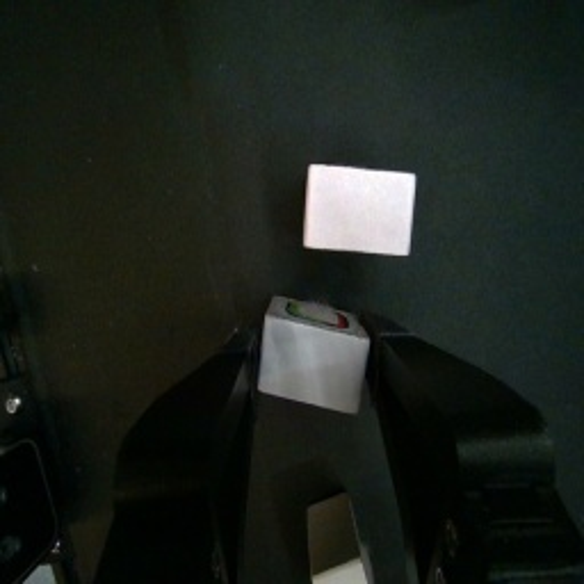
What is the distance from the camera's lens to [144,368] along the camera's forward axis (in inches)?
6.69

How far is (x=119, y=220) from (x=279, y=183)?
75 mm

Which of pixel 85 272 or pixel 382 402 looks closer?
pixel 382 402

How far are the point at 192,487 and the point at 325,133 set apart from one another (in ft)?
0.404

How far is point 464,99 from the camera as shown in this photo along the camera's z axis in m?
0.153

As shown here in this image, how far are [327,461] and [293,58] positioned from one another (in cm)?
13.8

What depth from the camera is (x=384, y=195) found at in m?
0.122

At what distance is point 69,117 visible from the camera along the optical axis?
6.36 inches

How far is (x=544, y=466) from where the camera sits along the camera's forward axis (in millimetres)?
71

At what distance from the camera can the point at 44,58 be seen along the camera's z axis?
0.525ft

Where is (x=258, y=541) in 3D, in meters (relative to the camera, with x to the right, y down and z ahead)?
(-0.016, 0.092, 0.175)

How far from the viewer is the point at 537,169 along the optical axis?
0.508 feet

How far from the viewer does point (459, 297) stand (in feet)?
0.526

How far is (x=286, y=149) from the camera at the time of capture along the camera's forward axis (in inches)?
6.22

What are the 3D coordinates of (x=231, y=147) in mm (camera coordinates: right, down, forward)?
(-27, -49, 159)

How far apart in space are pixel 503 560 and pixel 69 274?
18.2 centimetres

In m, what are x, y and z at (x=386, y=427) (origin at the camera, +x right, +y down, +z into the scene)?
(0.031, 0.033, 0.117)

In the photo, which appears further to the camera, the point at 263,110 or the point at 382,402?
the point at 263,110

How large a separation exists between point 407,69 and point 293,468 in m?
0.145

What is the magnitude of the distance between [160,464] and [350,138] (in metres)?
0.126
